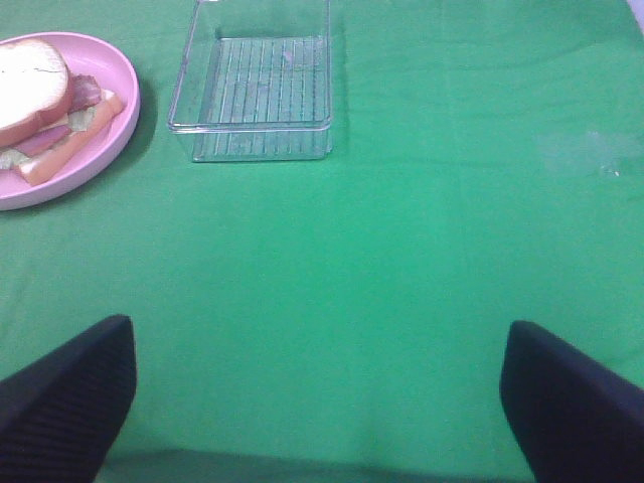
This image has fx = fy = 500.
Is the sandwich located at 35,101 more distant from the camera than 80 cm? no
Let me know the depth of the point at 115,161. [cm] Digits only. 42.8
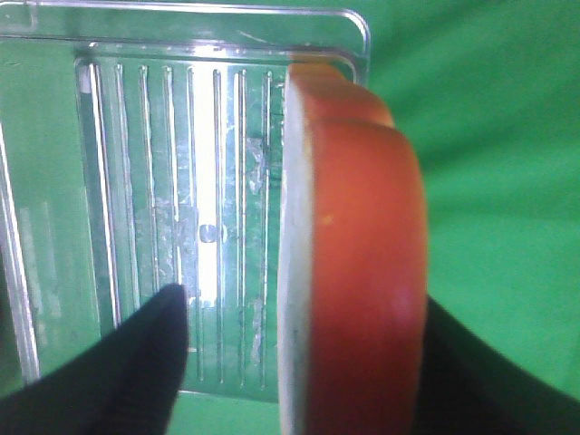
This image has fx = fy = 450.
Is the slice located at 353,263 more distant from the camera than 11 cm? no
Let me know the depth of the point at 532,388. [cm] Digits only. 7.5
